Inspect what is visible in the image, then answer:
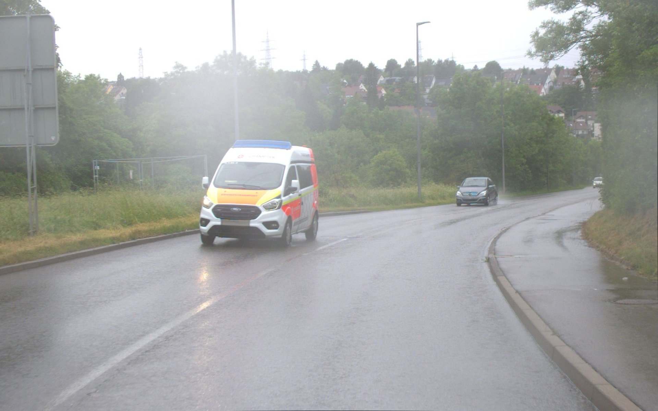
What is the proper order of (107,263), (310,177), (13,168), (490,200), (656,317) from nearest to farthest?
(656,317)
(107,263)
(310,177)
(13,168)
(490,200)

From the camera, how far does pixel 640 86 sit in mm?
25461

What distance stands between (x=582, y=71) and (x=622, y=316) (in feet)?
84.9

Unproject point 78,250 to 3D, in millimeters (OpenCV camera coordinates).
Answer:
(-4453, 872, 21110)

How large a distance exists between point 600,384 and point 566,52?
29825mm

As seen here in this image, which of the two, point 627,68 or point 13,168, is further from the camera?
point 13,168

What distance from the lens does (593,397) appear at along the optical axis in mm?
8420

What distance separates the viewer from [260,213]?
26083 mm

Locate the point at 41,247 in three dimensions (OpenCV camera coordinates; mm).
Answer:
(-4901, 789, 20164)

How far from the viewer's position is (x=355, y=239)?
29.7m

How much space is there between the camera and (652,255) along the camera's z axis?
2026 centimetres

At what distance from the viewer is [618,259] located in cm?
2281

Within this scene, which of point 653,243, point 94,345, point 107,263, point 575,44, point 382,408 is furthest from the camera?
point 575,44

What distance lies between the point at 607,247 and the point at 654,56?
15.2ft

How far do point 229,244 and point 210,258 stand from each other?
3834 millimetres

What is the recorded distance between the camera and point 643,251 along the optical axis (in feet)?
68.8

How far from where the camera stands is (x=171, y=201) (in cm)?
3211

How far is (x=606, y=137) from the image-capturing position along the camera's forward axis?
37.9 m

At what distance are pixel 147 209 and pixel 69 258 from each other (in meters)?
10.3

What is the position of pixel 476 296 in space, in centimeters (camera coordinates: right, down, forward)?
(209, 131, 1638)

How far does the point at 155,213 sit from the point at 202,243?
439 centimetres

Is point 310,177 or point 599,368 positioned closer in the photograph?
point 599,368
